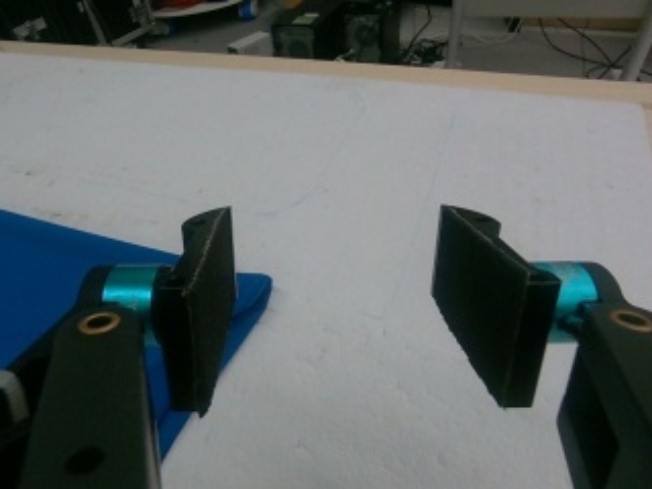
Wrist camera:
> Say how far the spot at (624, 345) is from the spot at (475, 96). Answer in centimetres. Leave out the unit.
34.0
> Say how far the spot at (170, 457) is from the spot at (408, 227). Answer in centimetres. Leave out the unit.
17.0
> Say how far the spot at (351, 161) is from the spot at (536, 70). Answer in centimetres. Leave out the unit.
192.8
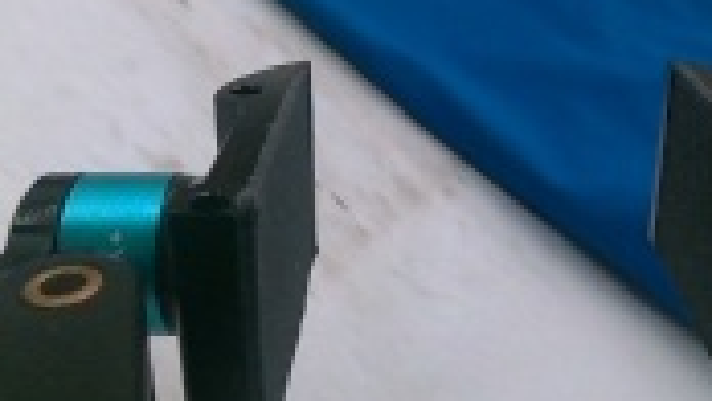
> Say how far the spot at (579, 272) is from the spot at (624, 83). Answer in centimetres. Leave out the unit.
8.1
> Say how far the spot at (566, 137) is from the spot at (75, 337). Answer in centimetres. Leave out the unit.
20.6
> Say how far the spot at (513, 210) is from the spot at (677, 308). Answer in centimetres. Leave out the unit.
4.8
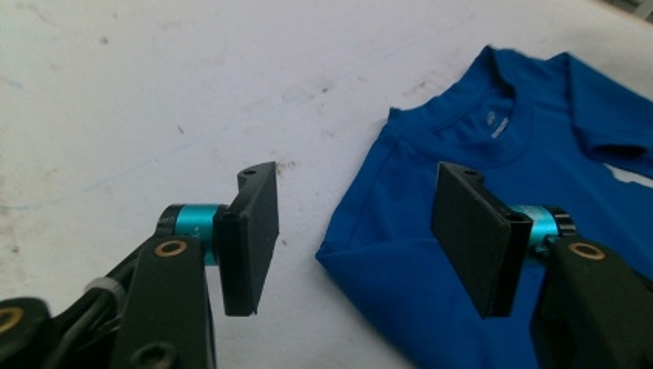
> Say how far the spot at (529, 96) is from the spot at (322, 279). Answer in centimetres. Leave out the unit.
21.5
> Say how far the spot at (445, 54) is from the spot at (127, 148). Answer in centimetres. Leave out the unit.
24.8
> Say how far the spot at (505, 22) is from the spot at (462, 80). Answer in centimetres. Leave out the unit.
14.9
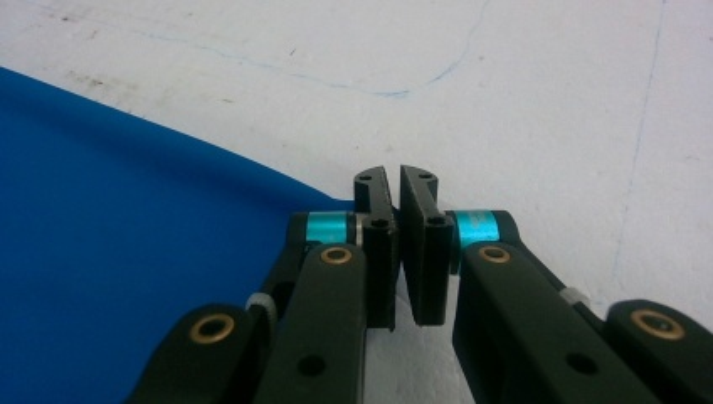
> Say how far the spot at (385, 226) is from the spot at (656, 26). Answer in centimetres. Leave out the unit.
16.1
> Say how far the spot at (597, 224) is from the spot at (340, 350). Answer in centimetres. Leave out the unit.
10.3
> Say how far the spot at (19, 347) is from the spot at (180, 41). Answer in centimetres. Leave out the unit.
15.2
